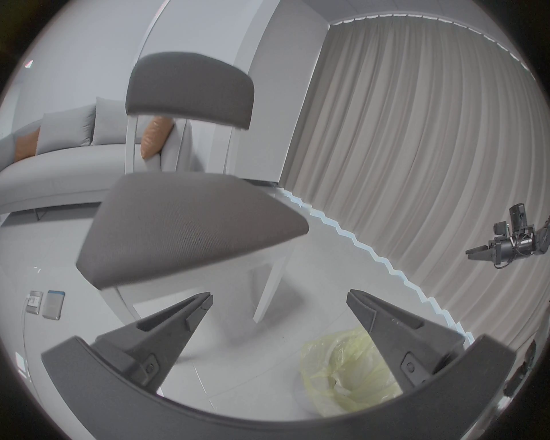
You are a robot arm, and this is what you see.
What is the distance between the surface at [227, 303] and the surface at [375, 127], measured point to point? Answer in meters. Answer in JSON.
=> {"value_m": 1.812}
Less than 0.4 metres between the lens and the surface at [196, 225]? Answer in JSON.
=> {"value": true}
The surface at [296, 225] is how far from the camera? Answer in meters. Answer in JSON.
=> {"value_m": 0.280}
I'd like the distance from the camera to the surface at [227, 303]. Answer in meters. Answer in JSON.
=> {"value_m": 0.528}
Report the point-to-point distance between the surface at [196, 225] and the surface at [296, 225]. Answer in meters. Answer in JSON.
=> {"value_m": 0.173}
